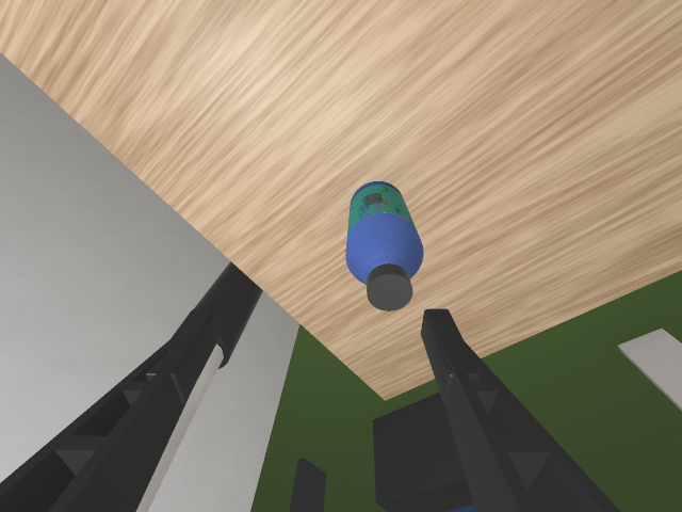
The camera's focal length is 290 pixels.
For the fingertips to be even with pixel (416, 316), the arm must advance 0.231 metres.
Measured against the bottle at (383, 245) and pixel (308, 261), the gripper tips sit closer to the bottle at (383, 245).
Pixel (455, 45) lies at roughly 0.259 metres from the camera.
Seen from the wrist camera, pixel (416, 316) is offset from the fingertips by 0.112 metres to the right.
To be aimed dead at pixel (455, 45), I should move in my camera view up.
